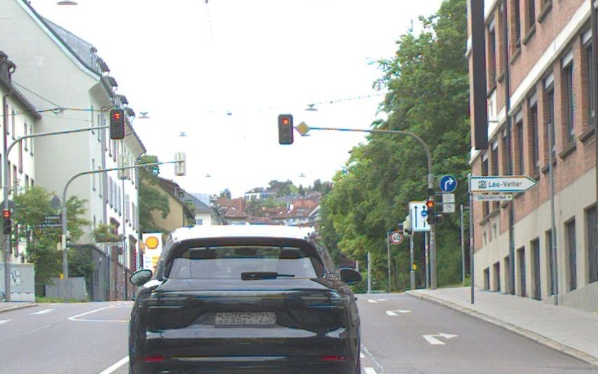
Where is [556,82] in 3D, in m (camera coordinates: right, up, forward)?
(6.49, 2.61, 61.11)

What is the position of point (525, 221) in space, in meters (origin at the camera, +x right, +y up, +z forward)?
(6.60, -1.00, 70.56)

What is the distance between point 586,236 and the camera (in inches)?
2170

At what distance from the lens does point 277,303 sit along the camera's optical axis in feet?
63.8

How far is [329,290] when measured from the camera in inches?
772

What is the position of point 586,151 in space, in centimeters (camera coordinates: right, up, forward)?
(656, 80, 5523)

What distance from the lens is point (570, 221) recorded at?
58.5 meters

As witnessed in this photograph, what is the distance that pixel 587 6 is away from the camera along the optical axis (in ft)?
179

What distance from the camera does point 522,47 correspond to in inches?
2805

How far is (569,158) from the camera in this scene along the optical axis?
57.8 m

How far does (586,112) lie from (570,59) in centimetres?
234

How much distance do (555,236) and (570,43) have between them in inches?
285

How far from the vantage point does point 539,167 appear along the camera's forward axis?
60624 mm

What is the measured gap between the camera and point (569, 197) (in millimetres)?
58149
